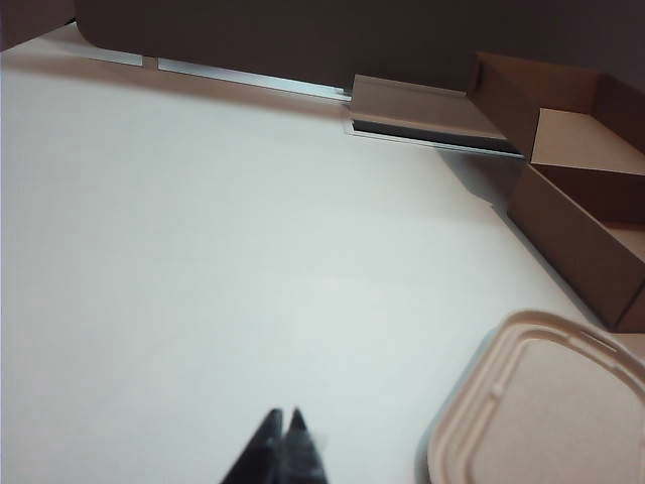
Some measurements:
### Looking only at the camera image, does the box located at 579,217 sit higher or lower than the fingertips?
higher

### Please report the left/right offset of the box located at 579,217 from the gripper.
right: 23.1 centimetres

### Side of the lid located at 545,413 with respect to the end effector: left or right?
right

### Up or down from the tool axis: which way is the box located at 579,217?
down

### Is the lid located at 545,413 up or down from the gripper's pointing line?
down

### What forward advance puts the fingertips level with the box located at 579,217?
31.2 centimetres

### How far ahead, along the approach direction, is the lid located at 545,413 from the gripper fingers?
13.2 centimetres

